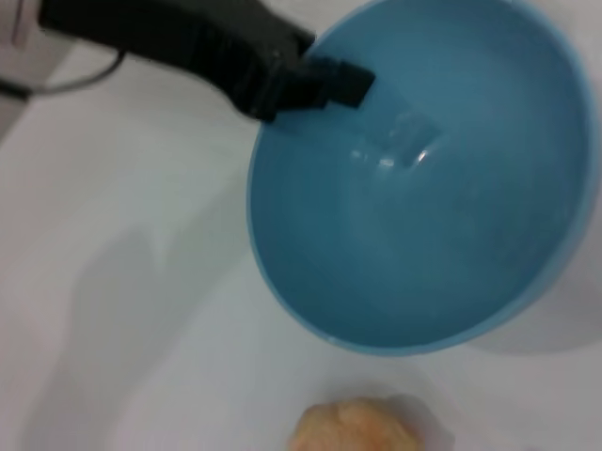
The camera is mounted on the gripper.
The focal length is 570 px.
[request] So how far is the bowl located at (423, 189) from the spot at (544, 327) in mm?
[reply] 95 mm.
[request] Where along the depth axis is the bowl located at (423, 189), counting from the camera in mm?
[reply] 317 mm.
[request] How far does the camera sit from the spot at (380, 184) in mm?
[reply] 328 mm.
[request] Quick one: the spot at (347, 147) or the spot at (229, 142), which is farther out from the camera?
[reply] The spot at (229, 142).
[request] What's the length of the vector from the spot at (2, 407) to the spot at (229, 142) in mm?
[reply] 266 mm.
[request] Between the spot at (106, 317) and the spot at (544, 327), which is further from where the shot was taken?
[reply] The spot at (106, 317).
